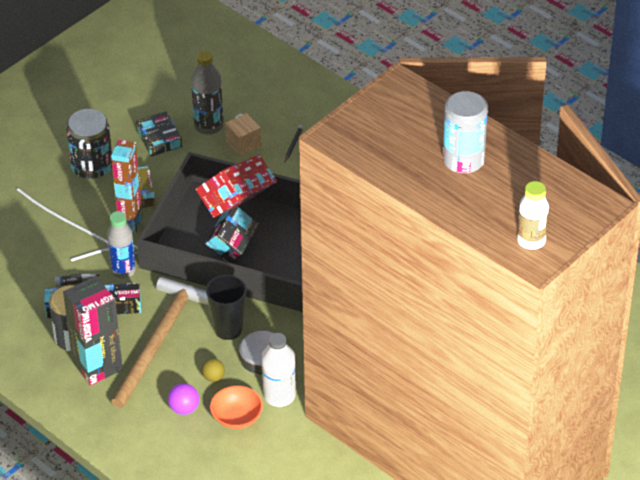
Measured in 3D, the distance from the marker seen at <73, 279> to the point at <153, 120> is 0.44 metres.
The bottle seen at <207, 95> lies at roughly 4.70 metres from the camera.
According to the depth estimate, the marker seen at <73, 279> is 4.49 metres from the camera.
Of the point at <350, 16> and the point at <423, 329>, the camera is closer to the point at <423, 329>.
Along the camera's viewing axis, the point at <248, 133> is 4.71 metres out.
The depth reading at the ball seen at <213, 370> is 4.30 metres.
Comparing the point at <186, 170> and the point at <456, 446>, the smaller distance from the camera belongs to the point at <456, 446>.
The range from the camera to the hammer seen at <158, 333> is 4.38 metres.
